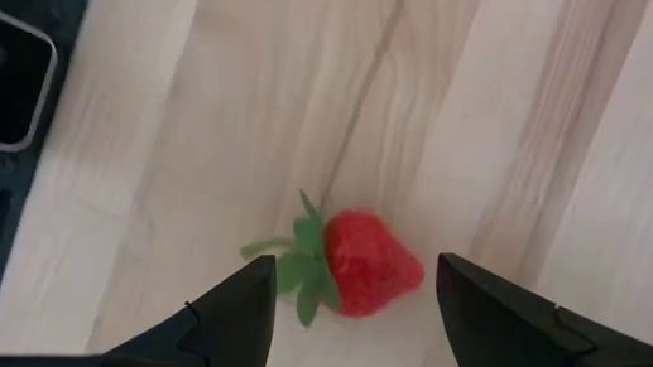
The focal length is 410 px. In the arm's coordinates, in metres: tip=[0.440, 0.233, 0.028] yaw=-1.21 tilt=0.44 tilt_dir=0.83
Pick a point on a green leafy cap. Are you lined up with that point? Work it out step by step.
Green leafy cap: at (310, 273)
Going straight down, the gripper lands at: (355, 271)
Gap right in the image ~ -0.018 m
Gap up in the image ~ -0.005 m
Image right, in the arm's axes = (cos(yaw), sin(yaw)) = (cos(-1.21), sin(-1.21)) = (0.353, -0.936)
Image up, in the arm's axes = (-sin(yaw), cos(yaw)) = (0.936, 0.353)
Move = gap right * image right + gap up * image up = -0.018 * (0.353, -0.936) + (-0.005) * (0.936, 0.353) = (-0.011, 0.015) m
Goal = tip + move = (0.440, 0.233) + (-0.011, 0.015) = (0.429, 0.248) m
Distance to move = sqrt((-0.011)**2 + 0.015**2) = 0.019 m
Lined up (within 0.02 m)? 0.019 < 0.02, so yes
